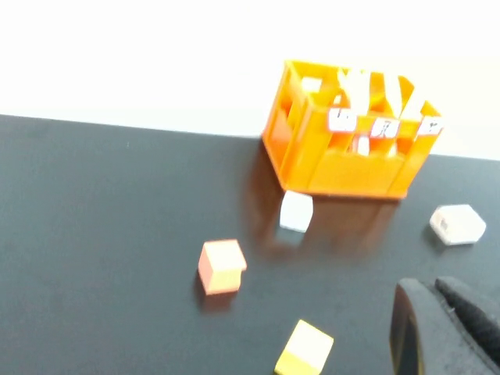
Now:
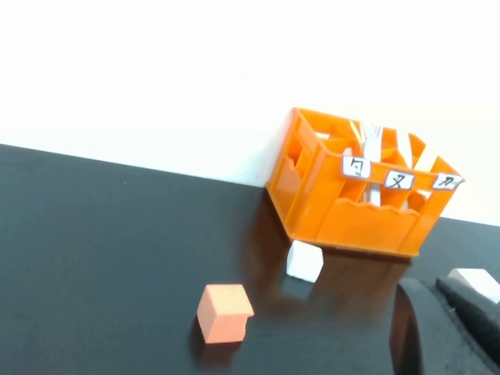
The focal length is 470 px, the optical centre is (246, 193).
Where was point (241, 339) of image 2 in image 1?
[237, 288]
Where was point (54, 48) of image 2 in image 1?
[45, 20]
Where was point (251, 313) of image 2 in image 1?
[245, 266]
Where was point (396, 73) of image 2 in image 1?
[384, 17]
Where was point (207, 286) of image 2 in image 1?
[205, 243]
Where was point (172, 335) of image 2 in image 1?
[177, 288]
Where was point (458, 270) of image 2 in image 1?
[443, 208]
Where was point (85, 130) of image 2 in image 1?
[84, 96]
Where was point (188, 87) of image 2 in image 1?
[178, 48]
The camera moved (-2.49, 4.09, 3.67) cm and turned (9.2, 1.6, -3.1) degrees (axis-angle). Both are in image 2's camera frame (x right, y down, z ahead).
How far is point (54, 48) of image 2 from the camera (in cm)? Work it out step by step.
In image 1: (45, 20)
Lens distortion: small
Corrected for the turn = (45, 20) rotated by (-9.2, -1.6, 3.1) degrees = (46, 90)
Parallax in y = 90 - 48 = 42 px
Pixels from centre = 90 - 193 = -103 px
Depth = (focal length * move down - pixels from centre * move ahead) / parallax = (470 * 4.09 - (-103) * 3.67) / 42 = (1922.3 - (-378.01)) / 42 = 2300.31 / 42 = 54.8 cm
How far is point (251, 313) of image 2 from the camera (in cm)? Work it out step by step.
In image 1: (245, 266)
Lens distortion: small
Corrected for the turn = (245, 266) rotated by (-9.2, -1.6, 3.1) degrees = (225, 345)
Parallax in y = 345 - 313 = 32 px
Pixels from centre = 345 - 193 = 152 px
Depth = (focal length * move down - pixels from centre * move ahead) / parallax = (470 * 4.09 - 152 * 3.67) / 32 = (1922.3 - 557.84) / 32 = 1364.46 / 32 = 42.6 cm
